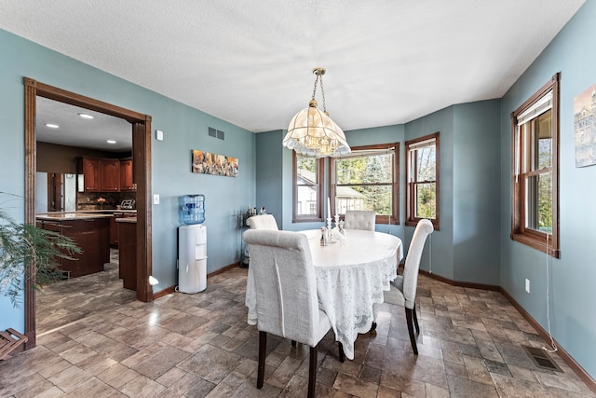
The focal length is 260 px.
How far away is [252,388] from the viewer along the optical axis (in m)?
1.65

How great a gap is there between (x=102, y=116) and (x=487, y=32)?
15.6 feet

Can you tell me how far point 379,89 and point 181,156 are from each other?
104 inches

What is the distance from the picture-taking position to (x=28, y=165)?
6.84ft

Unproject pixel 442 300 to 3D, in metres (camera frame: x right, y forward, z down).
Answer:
(1.69, 3.02, 1.19)

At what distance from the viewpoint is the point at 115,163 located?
636 cm

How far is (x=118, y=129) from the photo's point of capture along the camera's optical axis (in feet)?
14.7

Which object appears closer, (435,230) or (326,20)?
(326,20)

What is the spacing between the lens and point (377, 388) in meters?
1.65

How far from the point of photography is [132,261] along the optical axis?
3.28 m

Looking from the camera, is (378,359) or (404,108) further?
(404,108)

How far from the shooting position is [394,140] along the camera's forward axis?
4480 millimetres

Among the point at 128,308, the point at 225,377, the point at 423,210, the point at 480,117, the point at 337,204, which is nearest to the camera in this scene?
the point at 225,377

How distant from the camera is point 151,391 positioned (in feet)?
5.35

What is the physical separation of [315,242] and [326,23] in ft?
5.89

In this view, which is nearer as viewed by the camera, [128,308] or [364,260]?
[364,260]

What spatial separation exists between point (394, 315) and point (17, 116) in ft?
12.4

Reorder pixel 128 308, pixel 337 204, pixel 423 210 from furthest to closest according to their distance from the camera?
pixel 337 204, pixel 423 210, pixel 128 308

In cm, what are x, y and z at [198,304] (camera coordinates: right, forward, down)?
(-114, 296, 121)

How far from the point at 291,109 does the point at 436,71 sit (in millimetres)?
1828

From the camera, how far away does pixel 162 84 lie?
2902 mm

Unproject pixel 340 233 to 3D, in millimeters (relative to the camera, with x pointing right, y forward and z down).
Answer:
(438, 2670, 356)

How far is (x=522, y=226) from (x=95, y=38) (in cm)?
452
